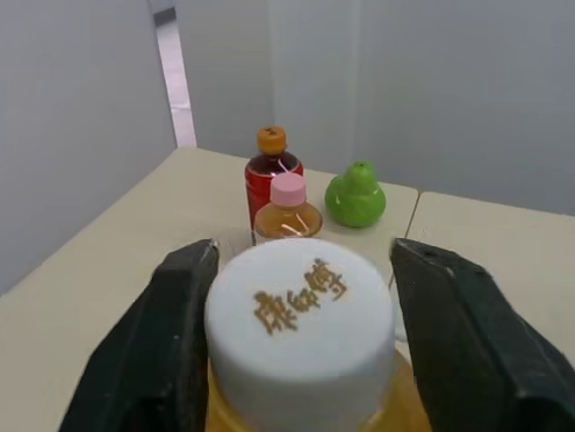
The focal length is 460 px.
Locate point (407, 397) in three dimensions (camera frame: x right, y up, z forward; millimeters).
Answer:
(23, -35, 88)

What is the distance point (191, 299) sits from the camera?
7.2cm

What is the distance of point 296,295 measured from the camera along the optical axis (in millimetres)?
77

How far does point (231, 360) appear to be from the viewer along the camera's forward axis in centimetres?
7.0

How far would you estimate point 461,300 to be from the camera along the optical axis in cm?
7.2

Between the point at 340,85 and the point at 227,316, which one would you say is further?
the point at 340,85

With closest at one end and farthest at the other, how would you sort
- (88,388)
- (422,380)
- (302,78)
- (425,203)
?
(88,388) → (422,380) → (425,203) → (302,78)

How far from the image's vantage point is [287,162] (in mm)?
448

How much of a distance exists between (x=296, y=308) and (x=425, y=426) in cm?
3.4

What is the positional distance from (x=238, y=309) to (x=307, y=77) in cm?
77.2

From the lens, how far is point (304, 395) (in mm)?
68

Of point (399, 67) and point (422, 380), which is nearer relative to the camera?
point (422, 380)

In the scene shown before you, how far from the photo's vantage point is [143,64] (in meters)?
0.830

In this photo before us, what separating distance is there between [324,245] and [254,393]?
30 mm

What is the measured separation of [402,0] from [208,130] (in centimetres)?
42.3

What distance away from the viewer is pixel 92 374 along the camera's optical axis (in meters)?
0.061

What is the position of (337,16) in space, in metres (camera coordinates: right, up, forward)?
(0.089, 0.356, 0.814)

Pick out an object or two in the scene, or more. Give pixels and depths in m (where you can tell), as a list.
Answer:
- table (34, 396)
- red bottle (273, 168)
- pink-capped bottle (288, 210): 0.389 m
